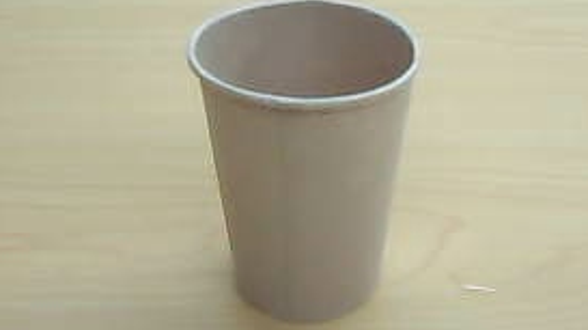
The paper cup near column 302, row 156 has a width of 0.06 metres.
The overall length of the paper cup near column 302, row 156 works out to 0.11 metres.
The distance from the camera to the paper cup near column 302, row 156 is 0.30 metres.
